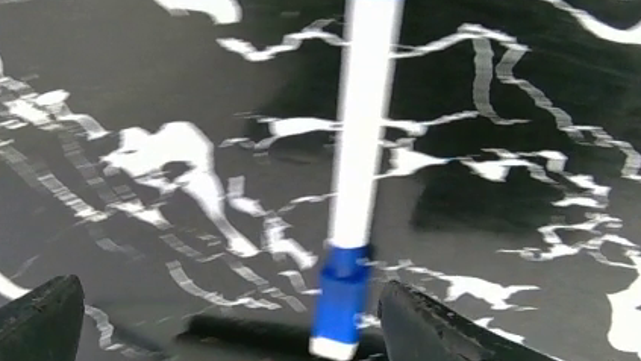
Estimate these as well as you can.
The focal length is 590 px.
how much further does the gripper need to advance to be level with the blue-capped white marker at column 375, row 2
[a] 4.4cm
[b] 8.1cm
[a]
Should the hand be moved left or right to match up with the blue-capped white marker at column 375, row 2?
[a] right
[b] left
[a]
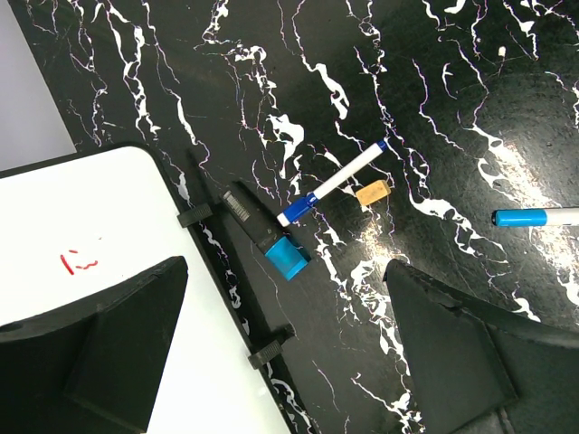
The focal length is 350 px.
how much further does the gripper need to advance to be level with the blue-and-white pen at column 304, row 203
[a] 57.3cm
[b] 12.9cm
[c] 34.8cm
[d] 21.2cm
[b]
Should the hand be moved left or right to match up with the whiteboard at column 87, row 221?
[a] left
[b] right
[a]
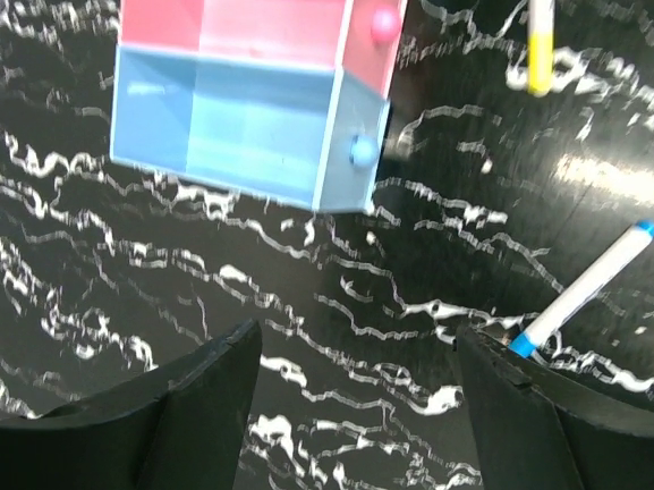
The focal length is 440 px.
how much further does the gripper need to advance to be level with the blue-capped white marker at column 638, row 237
[a] 2.5cm
[b] 9.4cm
[c] 18.1cm
[d] 4.9cm
[b]
Should the hand be moved left or right to match up with the blue-capped white marker at column 638, row 237?
[a] left
[b] right
[b]
